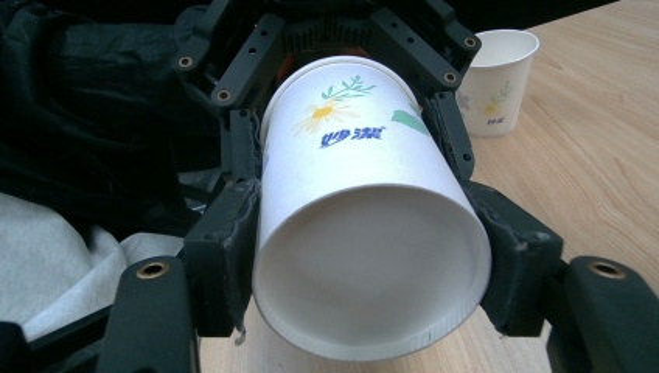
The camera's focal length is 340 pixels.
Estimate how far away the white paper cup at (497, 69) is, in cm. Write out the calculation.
True span: about 9.8 cm
Opposite edges: (479, 135), (509, 30)
Span in pixels = sqrt((509 - 479)^2 + (135 - 30)^2) = 109 px
Distance from the camera = focal length * true span / span in pixels = 340 * 9.8 / 109 = 30.6 cm
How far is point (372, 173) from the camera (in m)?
0.07
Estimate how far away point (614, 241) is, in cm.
22.3
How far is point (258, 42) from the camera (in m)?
0.14
